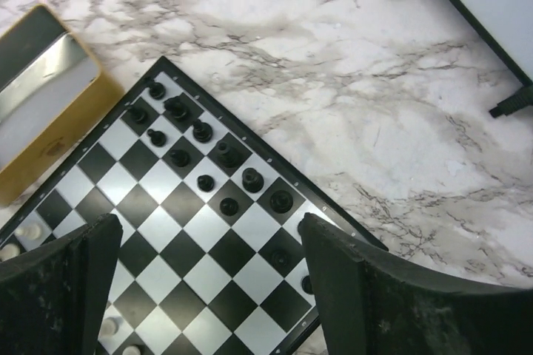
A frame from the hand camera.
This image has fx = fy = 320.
In which direction and by how much should the end effector translate sideways to align with the chessboard located at (x=169, y=166), in millimeters?
=> Left: 43 mm.
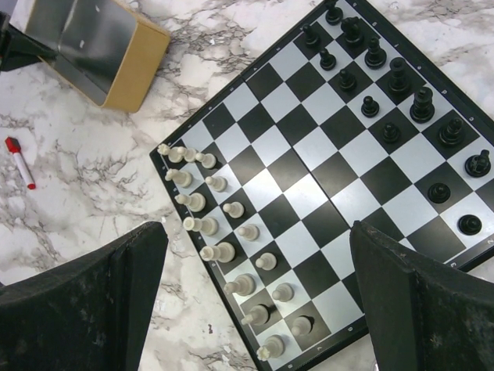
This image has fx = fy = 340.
In which direction and by how much should the end effector translate sideways to align with the chessboard located at (x=341, y=138), in millimeters?
=> Right: 72 mm.
